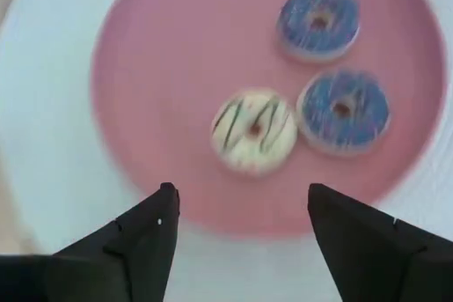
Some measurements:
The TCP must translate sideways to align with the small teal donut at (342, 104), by 55 millimetres right.
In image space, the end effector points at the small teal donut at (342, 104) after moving up.
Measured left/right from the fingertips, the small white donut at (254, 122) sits 9 millimetres right.
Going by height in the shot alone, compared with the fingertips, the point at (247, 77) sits higher.
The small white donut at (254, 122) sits 153 millimetres from the camera.
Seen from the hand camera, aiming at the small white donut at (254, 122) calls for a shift up.
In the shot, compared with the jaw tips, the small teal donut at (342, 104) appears higher.
